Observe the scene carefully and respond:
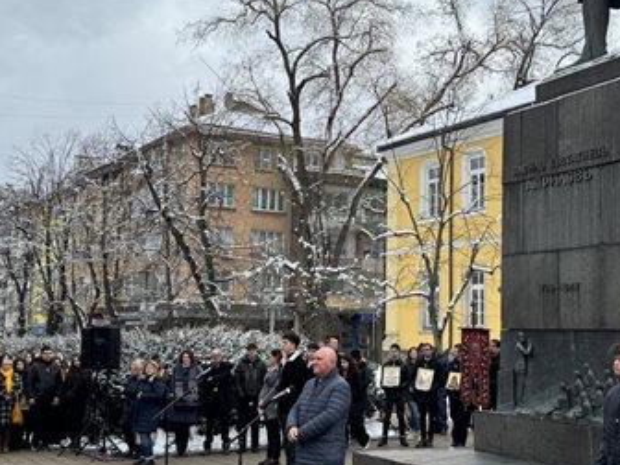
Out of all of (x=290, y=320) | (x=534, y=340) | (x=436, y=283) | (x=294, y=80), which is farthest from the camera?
(x=290, y=320)

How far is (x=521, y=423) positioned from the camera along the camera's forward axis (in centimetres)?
894

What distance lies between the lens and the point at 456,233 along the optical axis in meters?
32.7

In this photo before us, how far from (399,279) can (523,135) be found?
26697mm

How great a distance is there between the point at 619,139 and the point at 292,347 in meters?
4.33

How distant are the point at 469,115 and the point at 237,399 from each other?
18.9 m

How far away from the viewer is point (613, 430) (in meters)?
6.18

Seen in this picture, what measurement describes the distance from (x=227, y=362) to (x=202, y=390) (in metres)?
0.80

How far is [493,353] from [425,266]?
16.3 meters

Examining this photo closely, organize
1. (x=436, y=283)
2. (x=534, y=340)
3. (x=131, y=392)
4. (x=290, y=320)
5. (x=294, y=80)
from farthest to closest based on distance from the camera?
(x=290, y=320), (x=294, y=80), (x=436, y=283), (x=131, y=392), (x=534, y=340)

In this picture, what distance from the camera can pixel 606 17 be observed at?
32.1 feet

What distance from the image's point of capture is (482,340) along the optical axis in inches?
639

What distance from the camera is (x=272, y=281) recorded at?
38373 millimetres

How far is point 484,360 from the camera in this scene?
1606 centimetres

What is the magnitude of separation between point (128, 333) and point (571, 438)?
1620cm

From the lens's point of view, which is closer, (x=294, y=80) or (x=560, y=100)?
(x=560, y=100)

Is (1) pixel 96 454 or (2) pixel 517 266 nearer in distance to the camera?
(2) pixel 517 266

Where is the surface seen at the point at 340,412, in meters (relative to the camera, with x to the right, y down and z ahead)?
(0.23, 1.33, 7.32)

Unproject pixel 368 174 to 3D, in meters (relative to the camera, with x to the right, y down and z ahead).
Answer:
(2.04, -2.04, 34.04)

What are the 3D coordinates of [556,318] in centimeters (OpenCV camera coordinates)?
(227, 79, 893)

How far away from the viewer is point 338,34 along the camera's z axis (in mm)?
34139

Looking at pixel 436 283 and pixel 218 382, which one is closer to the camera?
pixel 218 382

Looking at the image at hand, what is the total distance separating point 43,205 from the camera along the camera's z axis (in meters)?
41.0
